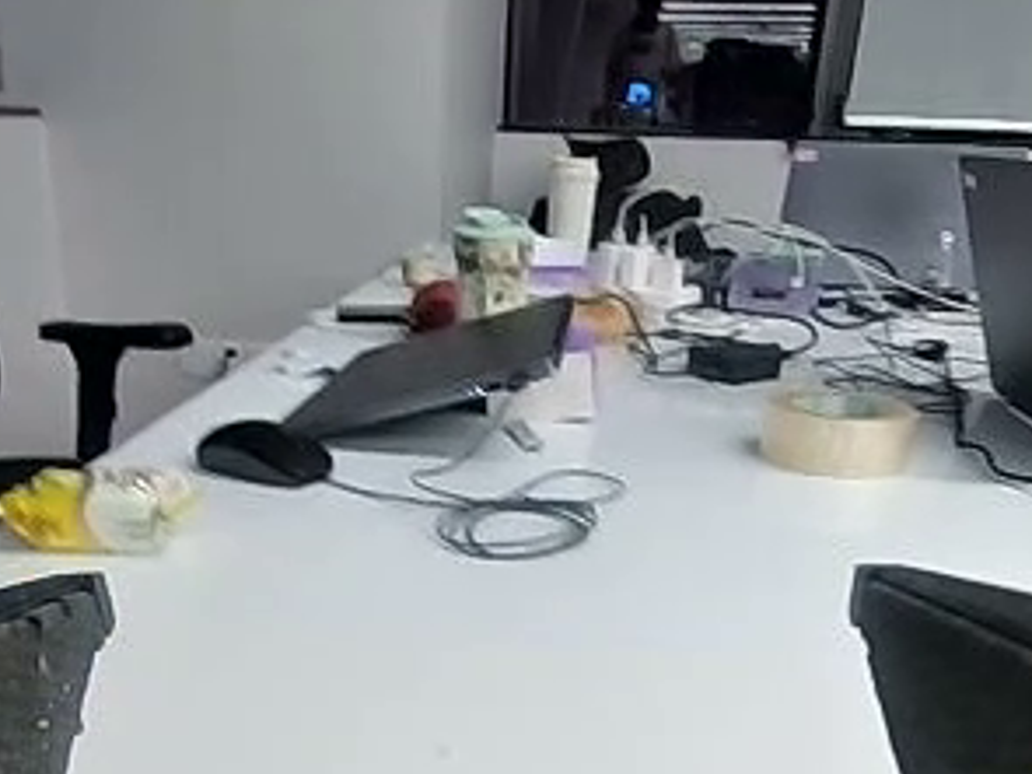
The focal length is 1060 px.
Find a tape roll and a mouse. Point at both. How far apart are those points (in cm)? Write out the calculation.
Tape roll: at (827, 436), depth ≈ 77.7 cm
Mouse: at (253, 453), depth ≈ 73.4 cm
Difference across the image ≈ 41.3 cm
Depth difference = 77.7 − 73.4 = 4.3 cm
Straight-line distance = √(difference across the image² + depth difference²) = √(41.3² + 4.3²) = 41.5 cm
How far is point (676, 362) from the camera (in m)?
1.120
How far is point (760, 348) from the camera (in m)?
1.086
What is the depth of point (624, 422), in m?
0.910
